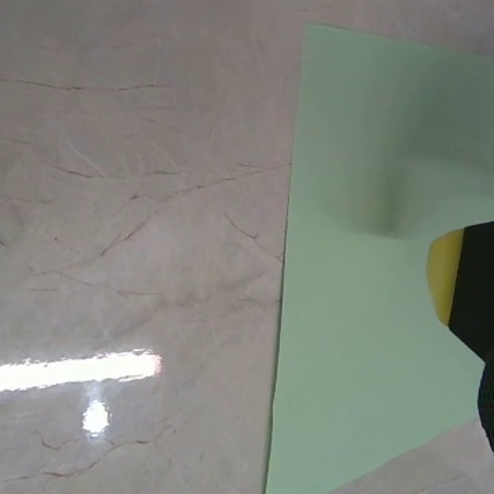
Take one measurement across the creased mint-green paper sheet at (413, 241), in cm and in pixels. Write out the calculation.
Physical size: about 19.4 cm
Endpoints: (393, 455), (432, 48)
Size in the image = sqrt((432 - 393)^2 + (455 - 48)^2) = 409 px
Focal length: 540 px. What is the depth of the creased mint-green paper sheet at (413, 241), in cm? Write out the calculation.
Depth = focal length * physical size / size in the image = 540 * 19.4 / 409 = 25.6 cm
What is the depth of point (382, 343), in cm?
24.0
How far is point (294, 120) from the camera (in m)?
0.19
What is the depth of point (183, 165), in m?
0.17
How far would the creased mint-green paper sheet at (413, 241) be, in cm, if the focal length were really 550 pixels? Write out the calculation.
Depth = focal length * physical size / size in the image = 550 * 19.4 / 409 = 26.1 cm
